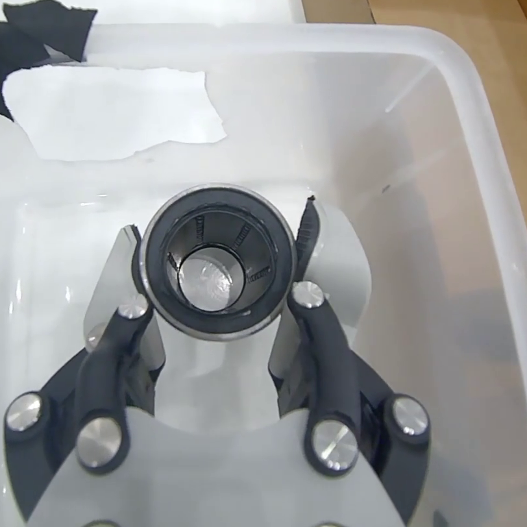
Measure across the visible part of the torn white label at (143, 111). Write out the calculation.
True span ≈ 7.0 cm
Edges: (12, 114), (215, 110)
Span in pixels = sqrt((215 - 12)^2 + (114 - 110)^2) = 203 px
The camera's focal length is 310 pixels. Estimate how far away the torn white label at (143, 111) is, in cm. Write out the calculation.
Distance = focal length * true span / span in pixels = 310 * 7.0 / 203 = 10.7 cm
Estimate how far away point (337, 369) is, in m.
0.071
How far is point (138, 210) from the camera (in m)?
0.169
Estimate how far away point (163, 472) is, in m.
0.052
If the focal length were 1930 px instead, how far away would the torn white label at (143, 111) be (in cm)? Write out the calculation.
Distance = focal length * true span / span in pixels = 1930 * 7.0 / 203 = 66.6 cm
